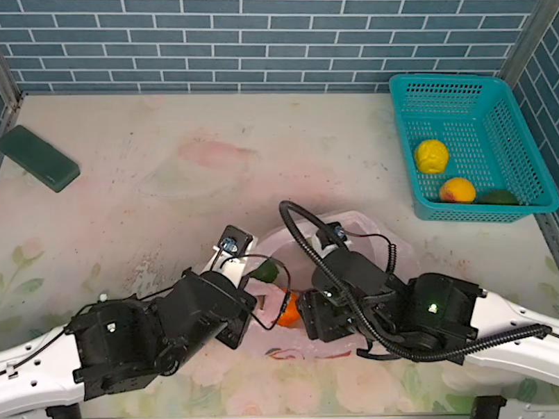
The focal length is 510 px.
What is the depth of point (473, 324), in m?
0.507
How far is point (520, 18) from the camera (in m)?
1.123
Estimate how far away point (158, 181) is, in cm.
108.6
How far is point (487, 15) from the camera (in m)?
1.120
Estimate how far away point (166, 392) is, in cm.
81.6
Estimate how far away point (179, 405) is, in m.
0.802
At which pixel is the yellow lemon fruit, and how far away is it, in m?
(432, 155), 1.055 m
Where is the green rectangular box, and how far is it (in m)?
(53, 168), 1.101 m
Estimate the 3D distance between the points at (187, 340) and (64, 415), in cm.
26.4
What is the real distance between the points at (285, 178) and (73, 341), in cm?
65.7
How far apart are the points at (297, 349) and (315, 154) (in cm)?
48.8
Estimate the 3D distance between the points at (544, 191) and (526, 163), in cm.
7.6
